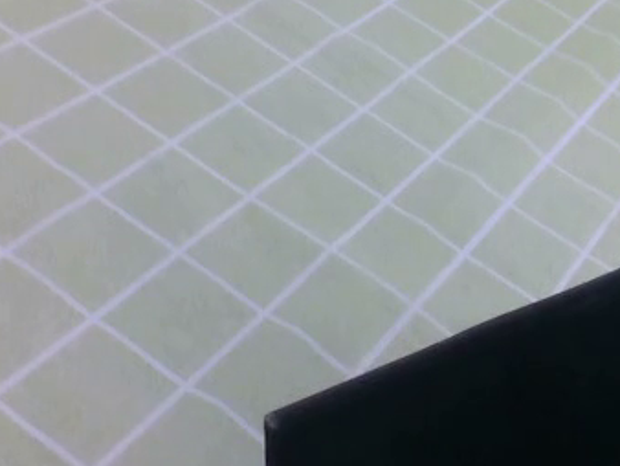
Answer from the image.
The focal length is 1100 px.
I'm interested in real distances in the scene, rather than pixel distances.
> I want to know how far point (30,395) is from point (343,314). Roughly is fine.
Roughly 119 millimeters in a straight line.
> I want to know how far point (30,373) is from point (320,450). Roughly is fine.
Roughly 122 millimeters in a straight line.
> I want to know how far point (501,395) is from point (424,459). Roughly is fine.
Roughly 29 millimeters in a straight line.
